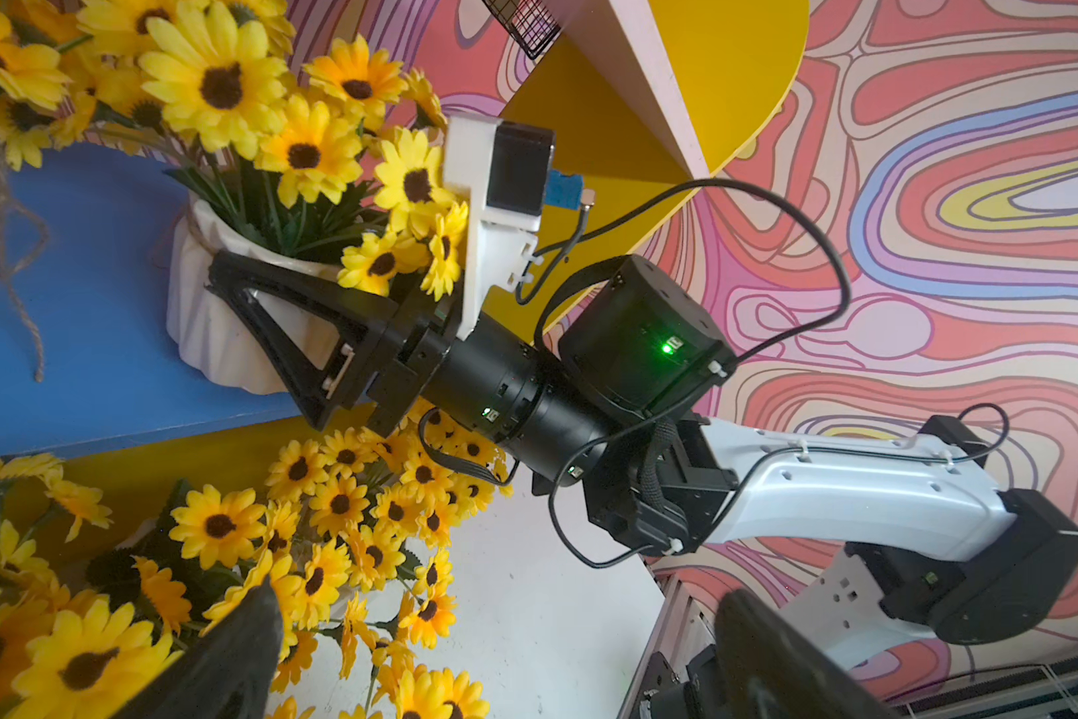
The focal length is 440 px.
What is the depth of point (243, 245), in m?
0.188
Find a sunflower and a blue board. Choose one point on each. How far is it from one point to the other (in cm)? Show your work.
Sunflower: pixel (217, 528), depth ≈ 20.3 cm
Blue board: pixel (120, 393), depth ≈ 20.9 cm
Difference across the image ≈ 7.6 cm
Depth difference = 20.9 − 20.3 = 0.6 cm
Distance = √(difference across the image² + depth difference²) = √(7.6² + 0.6²) = 7.6 cm
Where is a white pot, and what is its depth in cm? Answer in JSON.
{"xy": [222, 349], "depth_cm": 21.7}
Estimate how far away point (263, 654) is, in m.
0.088
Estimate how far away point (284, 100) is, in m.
0.154
